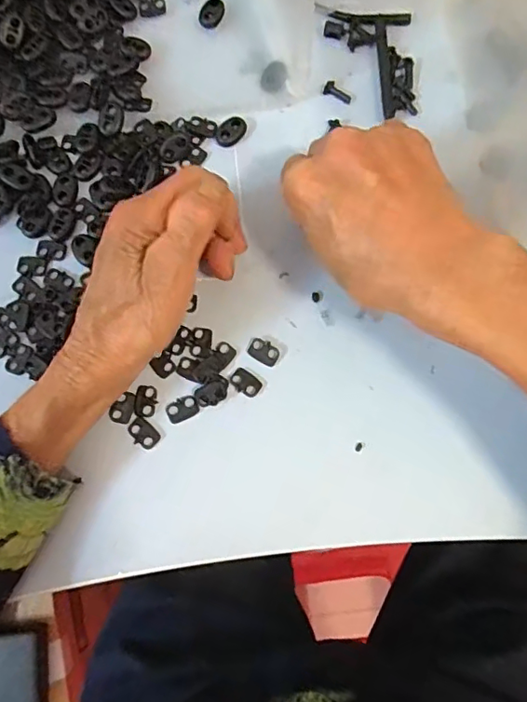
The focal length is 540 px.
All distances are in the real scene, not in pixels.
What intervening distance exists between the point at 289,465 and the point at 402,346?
0.096 metres

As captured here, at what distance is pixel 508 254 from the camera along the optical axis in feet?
0.737

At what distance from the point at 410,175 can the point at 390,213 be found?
0.023 m

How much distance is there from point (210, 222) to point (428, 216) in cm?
10.4

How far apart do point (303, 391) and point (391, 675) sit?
0.778ft

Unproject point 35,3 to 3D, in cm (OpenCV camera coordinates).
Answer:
(-14.8, -22.6, 35.1)

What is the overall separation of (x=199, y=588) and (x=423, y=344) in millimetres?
235

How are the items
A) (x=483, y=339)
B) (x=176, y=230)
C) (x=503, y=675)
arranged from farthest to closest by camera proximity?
(x=503, y=675), (x=176, y=230), (x=483, y=339)

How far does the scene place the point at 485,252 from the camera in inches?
8.90

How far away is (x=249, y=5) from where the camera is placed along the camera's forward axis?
36.5 centimetres

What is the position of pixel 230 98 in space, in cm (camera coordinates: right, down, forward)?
(-2.2, -16.6, 35.4)

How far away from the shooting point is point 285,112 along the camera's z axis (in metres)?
0.354

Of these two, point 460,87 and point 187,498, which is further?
point 460,87

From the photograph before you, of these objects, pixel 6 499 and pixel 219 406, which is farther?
pixel 219 406

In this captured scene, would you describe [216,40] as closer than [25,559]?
No

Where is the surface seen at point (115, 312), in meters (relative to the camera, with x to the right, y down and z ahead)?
(-0.072, -0.019, 0.262)

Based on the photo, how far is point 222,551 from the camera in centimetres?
30.0

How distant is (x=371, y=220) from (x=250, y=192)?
0.127 m

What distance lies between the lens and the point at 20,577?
0.941 ft

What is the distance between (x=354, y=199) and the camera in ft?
0.796

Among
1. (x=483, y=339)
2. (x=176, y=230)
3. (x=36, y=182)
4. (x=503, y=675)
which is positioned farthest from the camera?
(x=503, y=675)

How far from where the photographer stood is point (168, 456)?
0.311 metres

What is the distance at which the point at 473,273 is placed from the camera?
22.5cm
